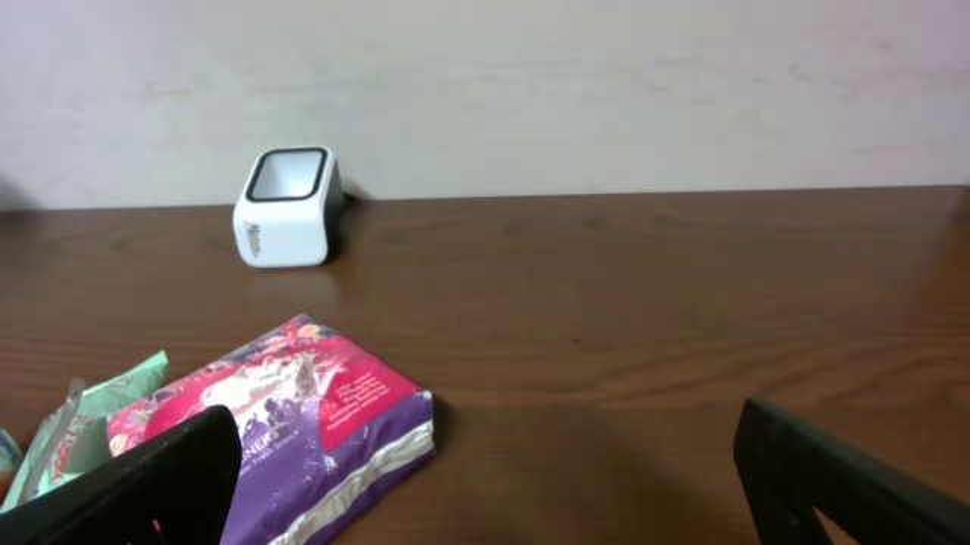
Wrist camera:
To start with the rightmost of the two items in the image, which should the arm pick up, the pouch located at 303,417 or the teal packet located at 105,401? The pouch
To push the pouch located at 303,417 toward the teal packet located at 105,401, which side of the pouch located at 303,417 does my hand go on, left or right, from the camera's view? Right
